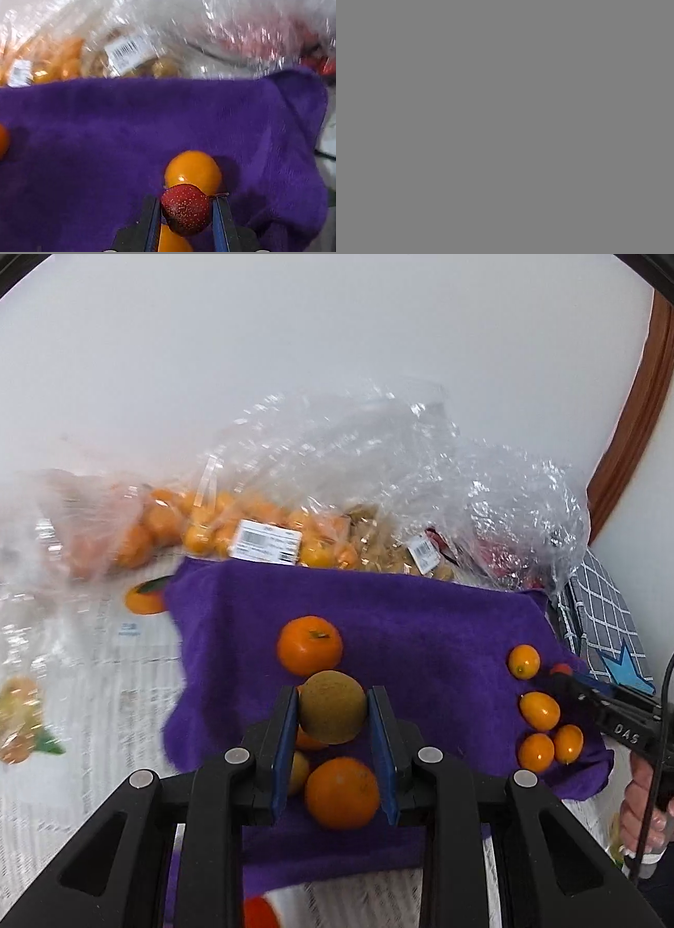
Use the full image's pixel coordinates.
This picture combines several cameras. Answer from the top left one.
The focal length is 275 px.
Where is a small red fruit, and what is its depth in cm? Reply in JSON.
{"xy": [186, 208], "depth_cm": 11.3}
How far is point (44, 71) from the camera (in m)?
0.28
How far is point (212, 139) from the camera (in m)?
0.20
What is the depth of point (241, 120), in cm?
19.4
